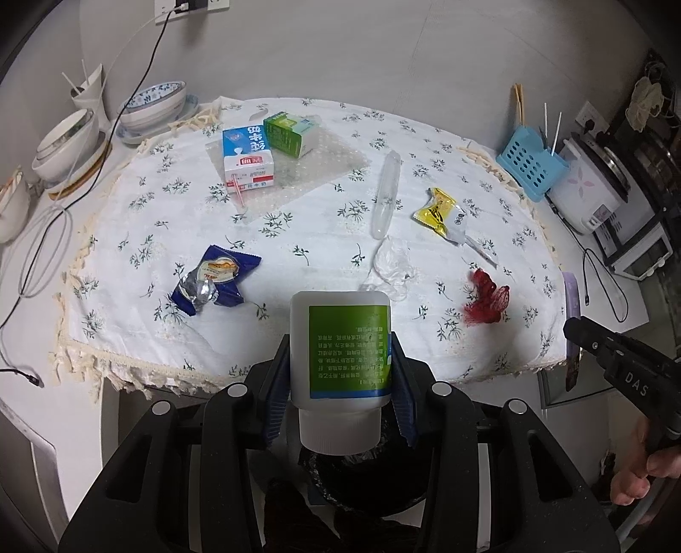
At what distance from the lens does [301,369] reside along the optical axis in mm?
90

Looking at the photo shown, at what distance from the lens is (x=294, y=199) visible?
1.108 feet

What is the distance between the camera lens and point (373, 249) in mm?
320

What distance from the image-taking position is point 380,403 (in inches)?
3.53

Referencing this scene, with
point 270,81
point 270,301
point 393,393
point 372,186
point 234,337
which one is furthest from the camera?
point 270,81

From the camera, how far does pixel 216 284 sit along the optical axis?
227mm

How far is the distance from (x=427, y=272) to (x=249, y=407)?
0.291 m

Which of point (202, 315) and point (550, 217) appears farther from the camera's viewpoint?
point (550, 217)

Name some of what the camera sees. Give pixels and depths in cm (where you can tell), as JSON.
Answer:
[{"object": "yellow wrapper", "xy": [443, 213], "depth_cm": 37.5}, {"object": "rice cooker", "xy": [592, 187]}, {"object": "green carton", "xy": [290, 134], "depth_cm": 33.8}, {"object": "red net", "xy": [485, 298]}, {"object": "blue snack wrapper", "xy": [213, 281], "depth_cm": 22.7}, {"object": "flowered tablecloth", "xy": [298, 221], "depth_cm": 32.1}]

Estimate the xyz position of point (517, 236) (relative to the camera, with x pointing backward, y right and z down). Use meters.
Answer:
(-0.401, 0.334, -0.081)

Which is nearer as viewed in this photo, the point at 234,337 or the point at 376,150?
the point at 234,337

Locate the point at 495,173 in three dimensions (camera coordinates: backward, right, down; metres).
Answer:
(-0.488, 0.362, -0.245)

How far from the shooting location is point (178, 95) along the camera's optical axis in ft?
1.076

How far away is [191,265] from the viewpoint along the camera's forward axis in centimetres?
26.8

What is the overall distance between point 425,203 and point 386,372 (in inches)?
13.78

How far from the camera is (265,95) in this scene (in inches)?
18.07

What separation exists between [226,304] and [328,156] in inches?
11.31

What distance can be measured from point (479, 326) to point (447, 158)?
0.369m
